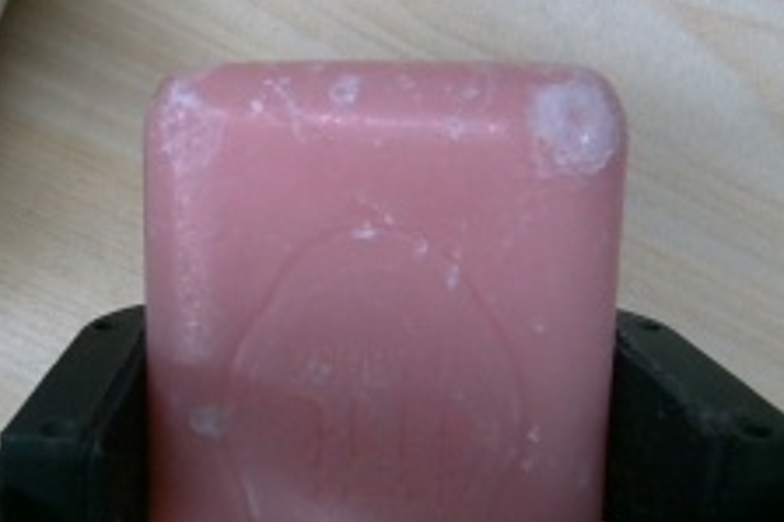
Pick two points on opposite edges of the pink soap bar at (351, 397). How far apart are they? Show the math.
Real size ≈ 4.9 cm
Edges: (152, 397), (607, 397)
Size in pixels = 607 − 152 = 455 px
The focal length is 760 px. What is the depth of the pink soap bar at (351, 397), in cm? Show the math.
Depth = focal length × real size / size in pixels = 760 × 4.9 / 455 = 8.2 cm
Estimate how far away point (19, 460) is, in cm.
6.9
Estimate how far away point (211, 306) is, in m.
0.080
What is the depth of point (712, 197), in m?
0.145
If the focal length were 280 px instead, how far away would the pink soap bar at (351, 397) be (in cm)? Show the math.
Depth = focal length × real size / size in pixels = 280 × 4.9 / 455 = 3.0 cm
